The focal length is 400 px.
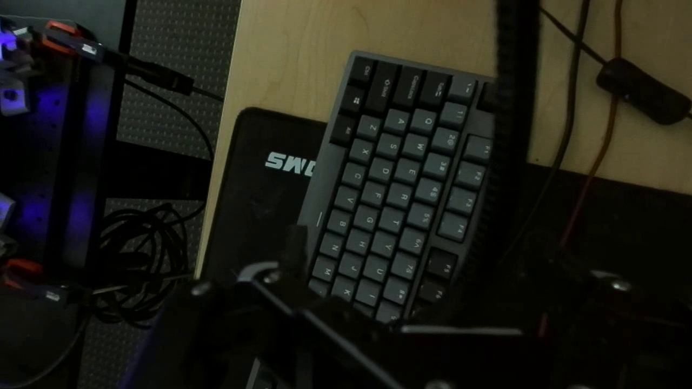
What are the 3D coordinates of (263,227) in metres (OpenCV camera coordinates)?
(-0.070, 0.026, 0.336)

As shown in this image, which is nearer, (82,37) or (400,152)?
(400,152)

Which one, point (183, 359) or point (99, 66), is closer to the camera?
point (183, 359)

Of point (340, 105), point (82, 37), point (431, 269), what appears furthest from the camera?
point (82, 37)

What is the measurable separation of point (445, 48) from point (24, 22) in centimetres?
45.4

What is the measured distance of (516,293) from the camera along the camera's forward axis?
286mm

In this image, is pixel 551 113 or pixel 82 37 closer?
pixel 551 113

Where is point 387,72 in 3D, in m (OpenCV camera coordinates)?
(0.030, -0.090, 0.288)

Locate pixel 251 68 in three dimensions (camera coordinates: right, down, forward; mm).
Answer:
(-82, -112, 346)

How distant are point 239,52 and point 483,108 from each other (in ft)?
0.707

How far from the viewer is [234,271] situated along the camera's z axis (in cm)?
34.1

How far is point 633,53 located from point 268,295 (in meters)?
0.300

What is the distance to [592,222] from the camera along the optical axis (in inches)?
10.82

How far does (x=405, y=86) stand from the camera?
283 millimetres

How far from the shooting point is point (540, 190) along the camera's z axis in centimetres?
28.3

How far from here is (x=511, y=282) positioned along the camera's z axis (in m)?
0.287

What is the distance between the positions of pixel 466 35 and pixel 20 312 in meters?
0.534

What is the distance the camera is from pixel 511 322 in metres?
0.287

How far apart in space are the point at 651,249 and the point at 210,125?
1.129 meters

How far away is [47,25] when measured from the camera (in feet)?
1.399

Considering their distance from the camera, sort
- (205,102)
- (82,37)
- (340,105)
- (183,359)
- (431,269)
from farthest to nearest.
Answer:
1. (205,102)
2. (82,37)
3. (340,105)
4. (431,269)
5. (183,359)

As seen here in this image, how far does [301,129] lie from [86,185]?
0.263m

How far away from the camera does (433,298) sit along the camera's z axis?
0.900 feet
